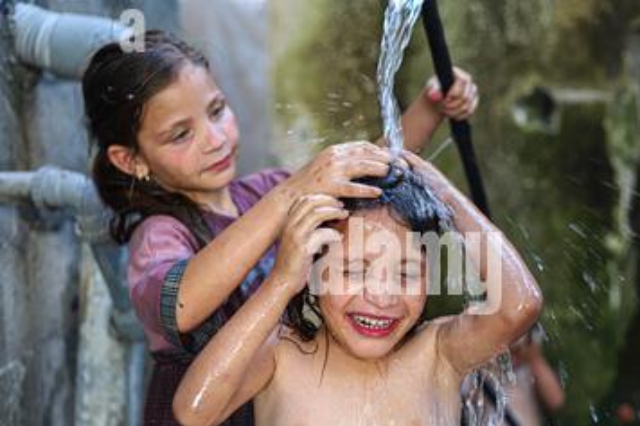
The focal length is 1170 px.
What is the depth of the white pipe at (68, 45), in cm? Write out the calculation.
Edges: (11, 35), (142, 43)
True span ≈ 34.1 cm
Span in the image = sqrt((142 - 11)^2 + (43 - 35)^2) = 131 px
Distance from the camera = focal length * true span / span in the image = 1170 * 34.1 / 131 = 304.6 cm
